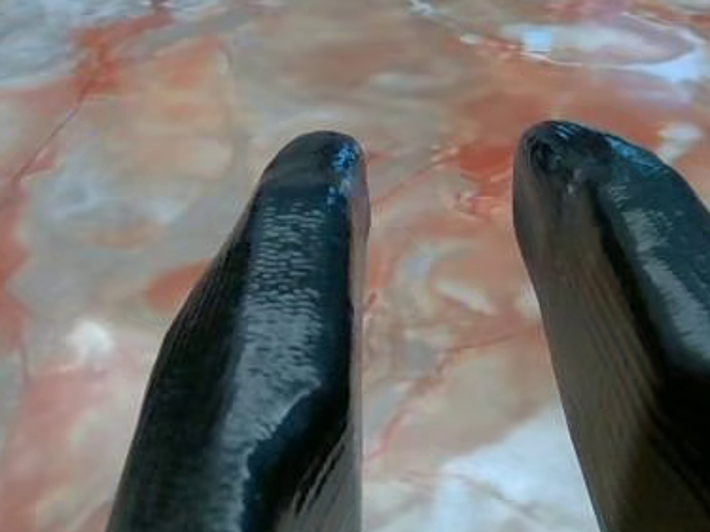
Between the point at [283, 25] and the point at [697, 207], the nearer to the camera turns out to be the point at [697, 207].
The image puts the point at [633, 275] at a depth of 0.06 metres.
A straight line from the point at [674, 182] to the point at [108, 110] would be 0.34 metres long.
From the camera's viewpoint, the farther of the point at [373, 70] and the point at [674, 182] is the point at [373, 70].
